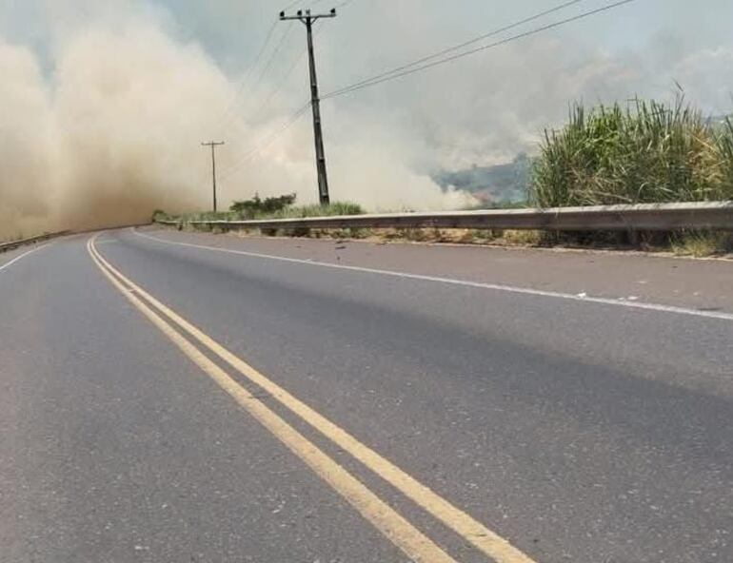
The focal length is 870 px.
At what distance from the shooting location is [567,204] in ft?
51.0

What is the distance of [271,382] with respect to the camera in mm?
6844

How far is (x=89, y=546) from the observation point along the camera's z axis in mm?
3855

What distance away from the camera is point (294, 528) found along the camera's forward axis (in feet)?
12.8

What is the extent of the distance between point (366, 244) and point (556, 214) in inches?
325

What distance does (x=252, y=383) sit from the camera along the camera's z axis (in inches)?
270

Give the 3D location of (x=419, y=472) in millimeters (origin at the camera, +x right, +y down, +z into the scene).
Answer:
(275, 995, 4523)

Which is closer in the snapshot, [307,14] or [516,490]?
[516,490]

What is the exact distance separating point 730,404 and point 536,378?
1.43m

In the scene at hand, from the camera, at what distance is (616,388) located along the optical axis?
19.1 feet

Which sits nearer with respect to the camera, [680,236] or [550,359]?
[550,359]

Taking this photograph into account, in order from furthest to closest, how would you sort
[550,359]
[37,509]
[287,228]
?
[287,228]
[550,359]
[37,509]

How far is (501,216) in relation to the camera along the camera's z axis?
16.6 metres

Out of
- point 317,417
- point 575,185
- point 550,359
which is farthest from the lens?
point 575,185

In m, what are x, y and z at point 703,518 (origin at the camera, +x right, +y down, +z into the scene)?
(1.44, 1.01, 3.71)

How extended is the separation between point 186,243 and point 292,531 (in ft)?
106

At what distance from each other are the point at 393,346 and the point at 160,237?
42.9 metres

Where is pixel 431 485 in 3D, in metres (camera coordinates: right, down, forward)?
(0.32, 1.02, 4.32)

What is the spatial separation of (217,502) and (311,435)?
1.14 metres

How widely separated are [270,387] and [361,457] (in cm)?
199

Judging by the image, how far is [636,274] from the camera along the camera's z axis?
10938 millimetres

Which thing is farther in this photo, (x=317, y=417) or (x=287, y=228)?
(x=287, y=228)

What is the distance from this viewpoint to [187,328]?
32.9 ft
